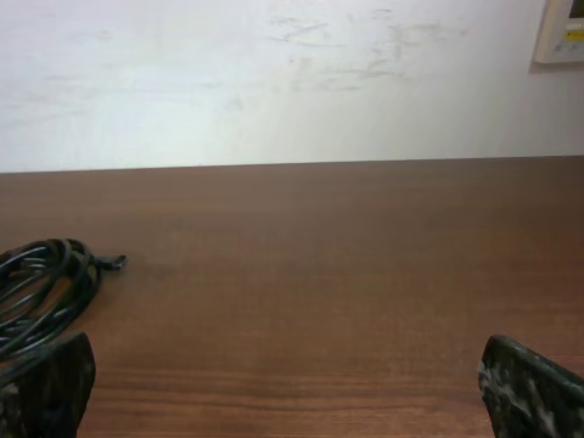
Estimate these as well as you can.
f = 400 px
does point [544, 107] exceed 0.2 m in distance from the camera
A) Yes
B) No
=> A
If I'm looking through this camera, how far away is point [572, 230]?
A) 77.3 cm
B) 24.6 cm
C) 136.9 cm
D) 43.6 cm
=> D
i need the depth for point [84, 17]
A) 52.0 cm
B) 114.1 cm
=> A
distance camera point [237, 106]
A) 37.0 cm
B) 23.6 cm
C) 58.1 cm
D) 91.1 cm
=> C
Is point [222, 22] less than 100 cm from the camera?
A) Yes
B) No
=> A
